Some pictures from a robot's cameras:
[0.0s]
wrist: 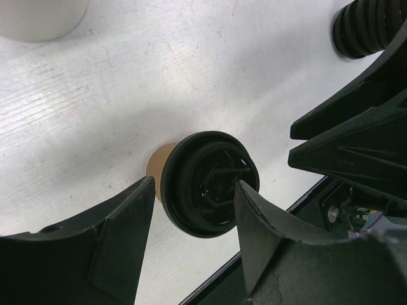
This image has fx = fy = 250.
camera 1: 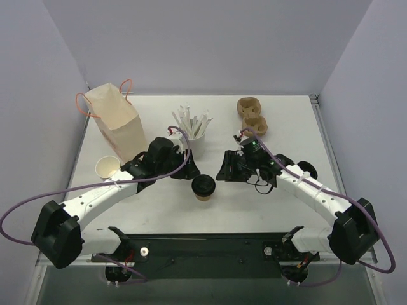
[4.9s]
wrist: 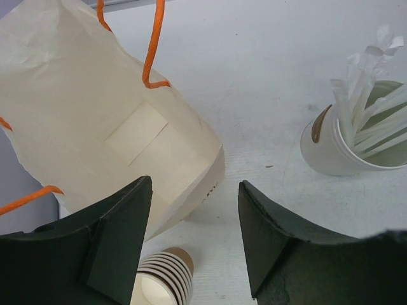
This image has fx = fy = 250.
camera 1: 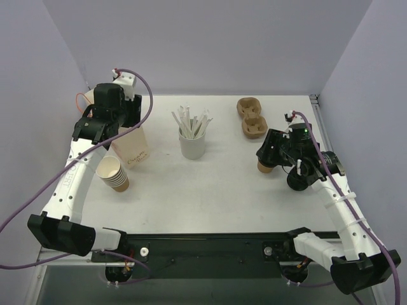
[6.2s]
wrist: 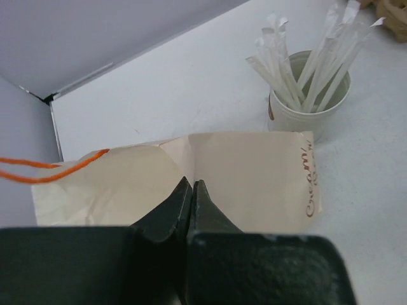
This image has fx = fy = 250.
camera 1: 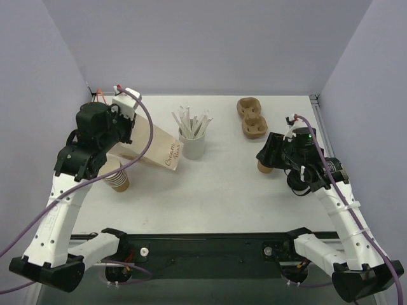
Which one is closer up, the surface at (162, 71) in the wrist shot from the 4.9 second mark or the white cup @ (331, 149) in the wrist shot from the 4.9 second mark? the white cup @ (331, 149) in the wrist shot from the 4.9 second mark
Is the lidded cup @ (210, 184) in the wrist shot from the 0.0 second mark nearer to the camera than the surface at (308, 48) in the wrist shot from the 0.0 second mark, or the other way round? the lidded cup @ (210, 184) in the wrist shot from the 0.0 second mark
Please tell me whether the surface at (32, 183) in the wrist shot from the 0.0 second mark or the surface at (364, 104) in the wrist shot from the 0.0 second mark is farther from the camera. the surface at (32, 183) in the wrist shot from the 0.0 second mark
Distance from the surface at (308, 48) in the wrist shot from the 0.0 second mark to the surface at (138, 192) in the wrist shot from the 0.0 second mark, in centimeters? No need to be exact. 38 centimeters
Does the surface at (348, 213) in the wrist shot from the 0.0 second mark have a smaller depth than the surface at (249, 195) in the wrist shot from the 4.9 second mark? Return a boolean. false
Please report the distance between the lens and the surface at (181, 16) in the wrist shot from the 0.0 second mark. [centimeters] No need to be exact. 28 centimeters
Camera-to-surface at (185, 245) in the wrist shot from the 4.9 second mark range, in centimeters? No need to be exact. 43 centimeters
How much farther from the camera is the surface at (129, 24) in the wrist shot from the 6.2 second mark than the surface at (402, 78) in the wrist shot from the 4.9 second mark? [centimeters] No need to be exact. 15 centimeters
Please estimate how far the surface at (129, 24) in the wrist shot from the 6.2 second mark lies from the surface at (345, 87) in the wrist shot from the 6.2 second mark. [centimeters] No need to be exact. 48 centimeters
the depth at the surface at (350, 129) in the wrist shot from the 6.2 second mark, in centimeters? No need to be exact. 46 centimeters
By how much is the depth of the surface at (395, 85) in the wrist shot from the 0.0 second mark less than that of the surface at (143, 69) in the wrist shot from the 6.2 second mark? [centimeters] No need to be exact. 43 centimeters
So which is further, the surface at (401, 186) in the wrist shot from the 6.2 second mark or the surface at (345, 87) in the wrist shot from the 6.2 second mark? the surface at (401, 186) in the wrist shot from the 6.2 second mark
